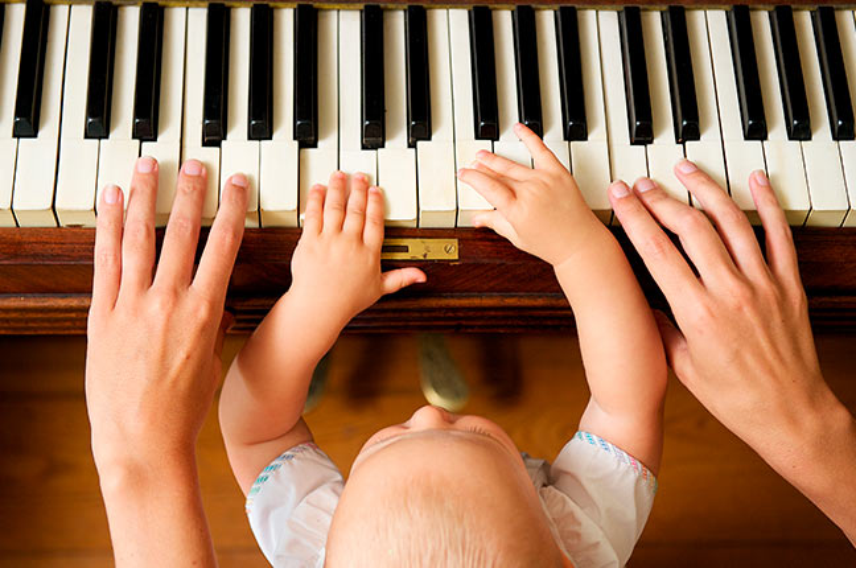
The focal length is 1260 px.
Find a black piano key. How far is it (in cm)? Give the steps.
Pixel: (418, 75)
Opposite edges: (415, 5), (415, 144)
Size in the image = 144 - 5 = 139 px
True size: about 7.9 cm
Distance = focal length * true size / size in the image = 1260 * 7.9 / 139 = 71.6 cm
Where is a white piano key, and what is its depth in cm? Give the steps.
Pixel: (283, 135)
Opposite edges: (278, 225), (285, 8)
Size in the image = sqrt((285 - 278)^2 + (225 - 8)^2) = 217 px
True size: about 12.1 cm
Distance = focal length * true size / size in the image = 1260 * 12.1 / 217 = 70.3 cm
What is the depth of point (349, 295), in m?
0.705
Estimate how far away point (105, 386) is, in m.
0.676
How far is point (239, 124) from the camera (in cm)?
71.1
